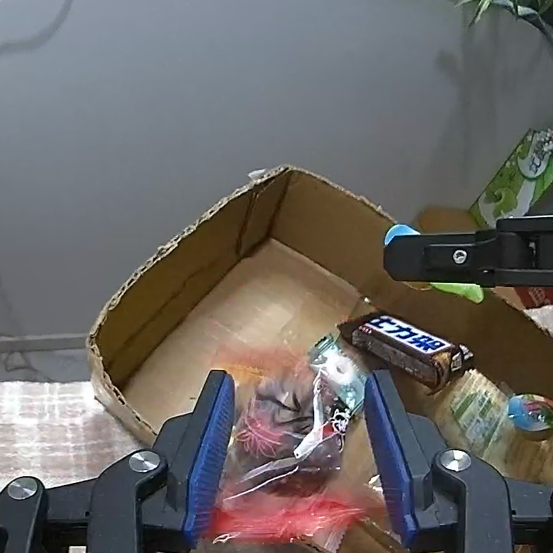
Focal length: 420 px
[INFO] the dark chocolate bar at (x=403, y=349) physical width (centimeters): 2.7
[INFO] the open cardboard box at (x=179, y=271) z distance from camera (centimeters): 19.3
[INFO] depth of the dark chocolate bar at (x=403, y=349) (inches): 8.7
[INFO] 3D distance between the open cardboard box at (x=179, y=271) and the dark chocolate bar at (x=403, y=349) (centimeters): 12.5
